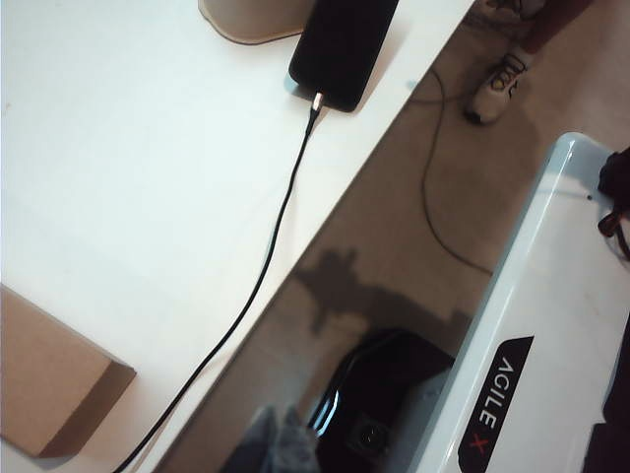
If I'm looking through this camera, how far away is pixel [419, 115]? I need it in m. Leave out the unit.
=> 1.431
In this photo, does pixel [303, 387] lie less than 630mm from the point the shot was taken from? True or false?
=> False
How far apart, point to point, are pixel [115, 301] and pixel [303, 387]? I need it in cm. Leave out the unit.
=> 78.2
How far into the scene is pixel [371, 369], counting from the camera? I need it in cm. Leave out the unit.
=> 102.5
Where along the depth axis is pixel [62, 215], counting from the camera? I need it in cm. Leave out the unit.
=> 37.6
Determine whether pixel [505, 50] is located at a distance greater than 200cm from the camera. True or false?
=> False
